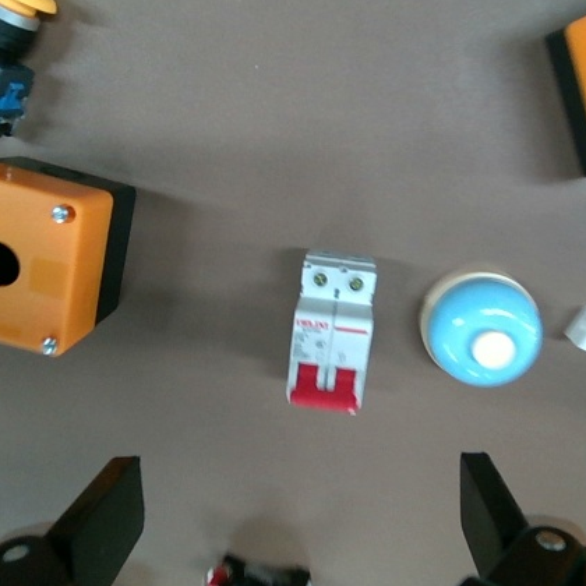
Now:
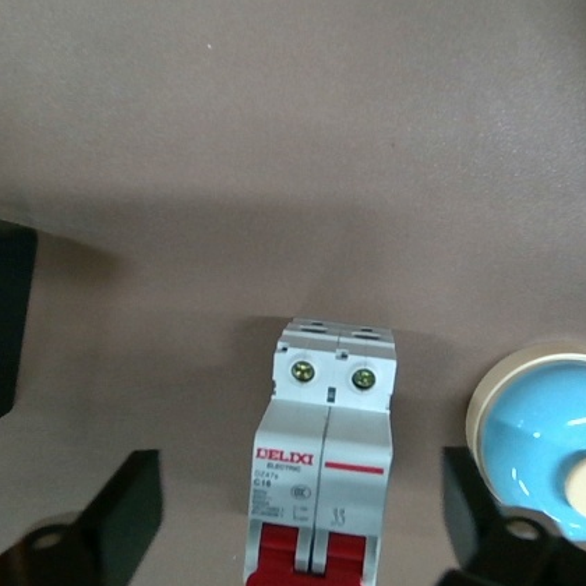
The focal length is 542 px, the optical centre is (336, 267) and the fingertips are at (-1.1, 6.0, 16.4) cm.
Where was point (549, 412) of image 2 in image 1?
[468, 307]
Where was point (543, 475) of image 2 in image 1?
[461, 343]
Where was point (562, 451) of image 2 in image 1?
[474, 329]
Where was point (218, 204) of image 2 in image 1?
[260, 172]
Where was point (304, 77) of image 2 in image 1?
[319, 89]
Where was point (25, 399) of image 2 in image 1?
[126, 301]
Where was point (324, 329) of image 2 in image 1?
[331, 255]
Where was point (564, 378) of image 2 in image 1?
[479, 288]
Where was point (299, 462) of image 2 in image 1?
[320, 327]
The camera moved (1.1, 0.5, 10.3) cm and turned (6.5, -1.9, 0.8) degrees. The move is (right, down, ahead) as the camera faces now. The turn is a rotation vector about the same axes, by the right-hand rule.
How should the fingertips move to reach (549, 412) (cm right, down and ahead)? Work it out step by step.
In image 1: (468, 307)
Lens distortion: small
Without the rotation = (468, 307) rotated by (-6.5, 1.9, -0.8) degrees = (490, 368)
Disparity in x = 490 - 549 = -59 px
Pixels from centre = 490 - 336 = 154 px
Depth = (focal length × move right - pixels from centre × move ahead) / disparity = (542 × 1.1 - 154 × 10.3) / (-59) = (596.2 - 1586.2) / (-59) = -990 / (-59) = 16.8 cm
Right of the camera = (x - centre x) × depth / focal length = (549 - 336) × 16.8 / 542 = 6.6 cm
Down from the camera = (y - centre y) × depth / focal length = (412 - 267) × 16.8 / 542 = 4.5 cm
Offset = (right, down, depth) - fingertips = (6.6, 4.5, 16.8) - (-1.1, 6.0, 16.4) = (7.7, -1.5, 0.4) cm
Between the fingers? no
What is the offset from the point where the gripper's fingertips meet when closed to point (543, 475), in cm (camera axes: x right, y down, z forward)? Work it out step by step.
In image 1: (461, 343)
Lens distortion: small
Without the rotation = (461, 343) rotated by (-6.5, 1.9, -0.8) degrees = (485, 406)
Disparity in y = 406 - 475 = -69 px
Pixels from centre = 406 - 267 = 139 px
Depth = (focal length × move down - pixels from centre × move ahead) / disparity = (542 × 0.5 - 139 × 10.3) / (-69) = (271 - 1431.7) / (-69) = -1160.7 / (-69) = 16.8 cm
Right of the camera = (x - centre x) × depth / focal length = (543 - 336) × 16.8 / 542 = 6.4 cm
Down from the camera = (y - centre y) × depth / focal length = (475 - 267) × 16.8 / 542 = 6.4 cm
Offset = (right, down, depth) - fingertips = (6.4, 6.4, 16.8) - (-1.1, 6.0, 16.4) = (7.5, 0.4, 0.4) cm
Between the fingers? no
